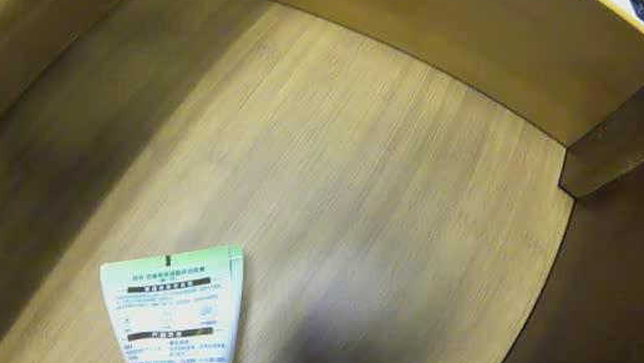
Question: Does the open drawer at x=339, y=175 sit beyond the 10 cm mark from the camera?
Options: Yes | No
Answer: Yes

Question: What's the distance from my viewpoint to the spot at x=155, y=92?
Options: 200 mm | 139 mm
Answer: 200 mm

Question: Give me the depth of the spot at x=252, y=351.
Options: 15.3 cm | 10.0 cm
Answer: 15.3 cm

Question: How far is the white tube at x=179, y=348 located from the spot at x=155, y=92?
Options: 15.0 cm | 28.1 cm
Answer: 15.0 cm

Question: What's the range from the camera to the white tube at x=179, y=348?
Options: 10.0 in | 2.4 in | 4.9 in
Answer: 4.9 in

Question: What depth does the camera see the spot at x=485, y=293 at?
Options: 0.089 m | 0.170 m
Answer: 0.170 m

